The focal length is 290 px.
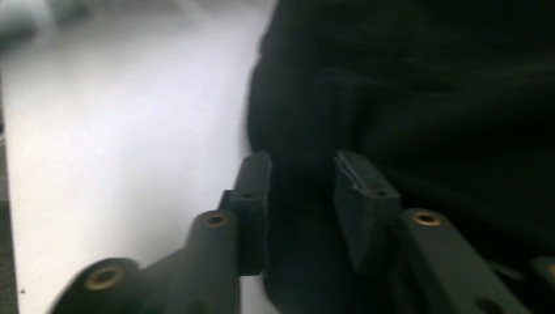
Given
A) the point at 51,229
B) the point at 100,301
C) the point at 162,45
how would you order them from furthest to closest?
1. the point at 162,45
2. the point at 51,229
3. the point at 100,301

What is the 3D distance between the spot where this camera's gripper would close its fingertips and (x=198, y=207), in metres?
0.057

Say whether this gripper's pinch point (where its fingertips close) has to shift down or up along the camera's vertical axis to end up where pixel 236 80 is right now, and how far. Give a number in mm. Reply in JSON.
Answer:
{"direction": "up", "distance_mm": 54}

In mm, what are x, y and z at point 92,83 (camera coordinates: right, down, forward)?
(-124, -49, 190)

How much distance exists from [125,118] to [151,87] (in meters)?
0.026

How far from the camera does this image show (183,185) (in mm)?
146

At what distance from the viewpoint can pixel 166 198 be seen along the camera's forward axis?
0.144m

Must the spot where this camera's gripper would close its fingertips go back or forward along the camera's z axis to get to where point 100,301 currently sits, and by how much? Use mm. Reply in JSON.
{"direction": "back", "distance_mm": 61}

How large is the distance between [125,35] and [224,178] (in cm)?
14.7

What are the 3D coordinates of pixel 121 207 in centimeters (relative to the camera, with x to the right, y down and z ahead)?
(-7.9, 2.6, 14.4)

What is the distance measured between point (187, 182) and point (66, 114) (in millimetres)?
102

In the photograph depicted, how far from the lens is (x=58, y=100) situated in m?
0.186

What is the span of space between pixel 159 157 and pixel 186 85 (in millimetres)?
51

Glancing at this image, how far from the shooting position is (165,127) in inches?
6.50

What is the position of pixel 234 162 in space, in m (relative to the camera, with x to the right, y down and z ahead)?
(-0.022, 0.003, 0.147)

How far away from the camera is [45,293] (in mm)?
129

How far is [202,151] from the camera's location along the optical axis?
0.154 meters

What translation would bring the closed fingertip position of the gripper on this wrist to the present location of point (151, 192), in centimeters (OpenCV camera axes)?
(-7.4, 1.2, 3.4)

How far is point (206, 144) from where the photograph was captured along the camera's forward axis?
15.6cm

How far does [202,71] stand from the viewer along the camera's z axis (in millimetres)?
183

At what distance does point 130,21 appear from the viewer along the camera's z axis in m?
0.216

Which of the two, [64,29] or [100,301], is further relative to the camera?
[64,29]

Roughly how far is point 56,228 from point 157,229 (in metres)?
0.055

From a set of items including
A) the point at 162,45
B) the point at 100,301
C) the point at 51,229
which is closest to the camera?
the point at 100,301

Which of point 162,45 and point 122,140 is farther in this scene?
point 162,45

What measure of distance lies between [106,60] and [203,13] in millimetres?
77

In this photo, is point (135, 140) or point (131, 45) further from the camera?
point (131, 45)
